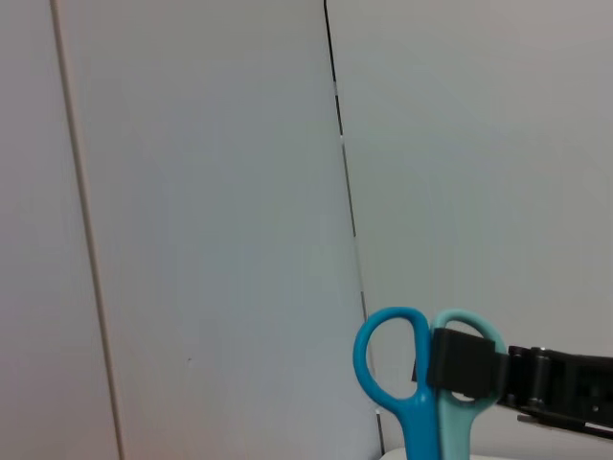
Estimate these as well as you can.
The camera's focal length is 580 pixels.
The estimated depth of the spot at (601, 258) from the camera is 62.2cm.
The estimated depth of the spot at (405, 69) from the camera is 69.6cm.
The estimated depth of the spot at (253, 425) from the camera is 54.1cm.
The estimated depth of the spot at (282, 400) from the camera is 58.2cm.
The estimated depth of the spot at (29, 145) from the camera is 37.3cm.
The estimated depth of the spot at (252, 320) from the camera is 55.2cm.
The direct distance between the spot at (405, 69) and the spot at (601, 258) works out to 30.2cm.
